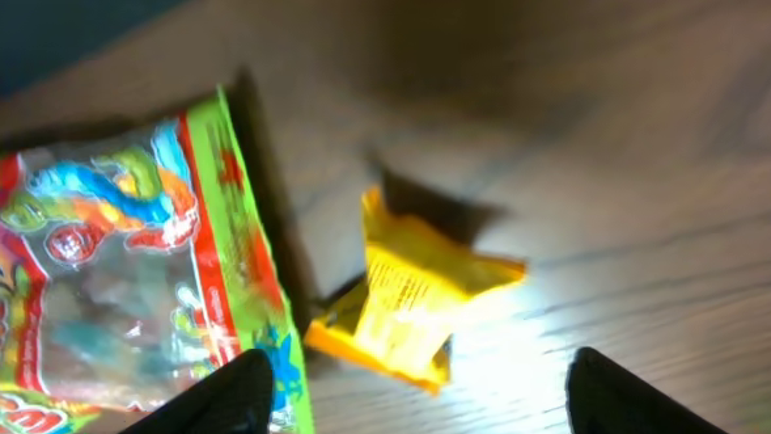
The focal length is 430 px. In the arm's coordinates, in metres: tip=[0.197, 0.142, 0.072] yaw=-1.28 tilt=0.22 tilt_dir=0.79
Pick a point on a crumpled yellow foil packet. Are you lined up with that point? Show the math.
Crumpled yellow foil packet: pixel (412, 307)
Where the gripper would land: (431, 294)
Gap right in the picture ≈ -0.007 m
Gap up in the picture ≈ -0.005 m
Picture right, in the arm's axes = (cos(yaw), sin(yaw)) = (cos(-1.28), sin(-1.28)) = (0.287, -0.958)
Picture up, in the arm's axes = (-sin(yaw), cos(yaw)) = (0.958, 0.287)
Move = gap right × picture right + gap up × picture up = -0.007 × (0.287, -0.958) + (-0.005) × (0.958, 0.287) = (-0.007, 0.005) m
New position = tip + move = (0.197, 0.142) + (-0.007, 0.005) = (0.190, 0.147) m
Distance to move = √((-0.007)² + 0.005²) = 0.009 m
Lined up (within 0.02 m)? 0.009 < 0.02, so yes
